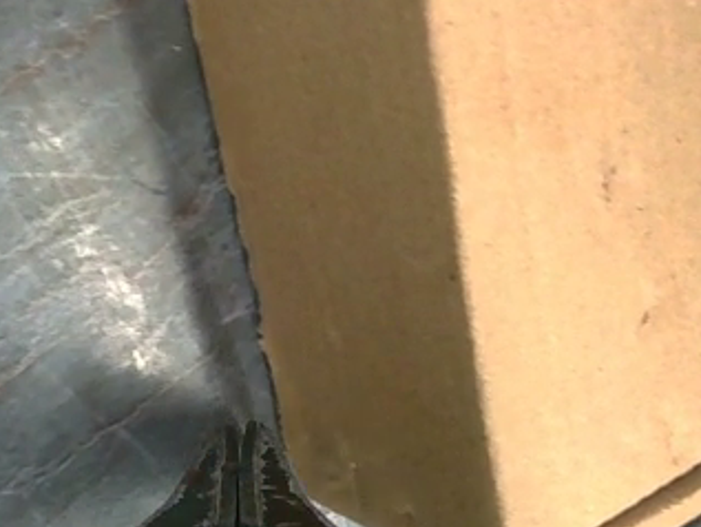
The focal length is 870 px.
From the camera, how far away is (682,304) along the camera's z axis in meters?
0.13

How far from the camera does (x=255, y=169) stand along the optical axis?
136mm

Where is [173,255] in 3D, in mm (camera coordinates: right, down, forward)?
(-29, -1, 139)

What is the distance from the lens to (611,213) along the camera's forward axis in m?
0.12

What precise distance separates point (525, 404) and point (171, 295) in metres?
0.06

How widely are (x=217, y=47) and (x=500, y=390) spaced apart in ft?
0.22

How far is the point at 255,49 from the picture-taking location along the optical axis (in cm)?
12.6

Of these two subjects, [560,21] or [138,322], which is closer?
[560,21]

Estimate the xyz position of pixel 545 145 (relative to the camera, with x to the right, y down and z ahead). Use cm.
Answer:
(2.3, -1.4, 10.9)

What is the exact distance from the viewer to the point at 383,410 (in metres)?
0.13

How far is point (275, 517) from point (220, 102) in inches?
2.64

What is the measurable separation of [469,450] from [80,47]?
8.0 centimetres

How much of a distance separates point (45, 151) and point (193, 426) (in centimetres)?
5.2

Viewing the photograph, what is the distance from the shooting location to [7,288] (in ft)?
0.41

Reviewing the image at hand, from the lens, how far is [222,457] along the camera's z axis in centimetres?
13.4

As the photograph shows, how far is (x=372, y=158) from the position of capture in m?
0.11

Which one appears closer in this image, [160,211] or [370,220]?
[370,220]

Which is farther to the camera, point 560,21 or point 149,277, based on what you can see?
point 149,277

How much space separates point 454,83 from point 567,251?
2.8 centimetres

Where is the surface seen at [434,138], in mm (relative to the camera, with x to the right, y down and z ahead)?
(9, -14, 103)

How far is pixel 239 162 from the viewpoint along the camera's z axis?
0.14 metres
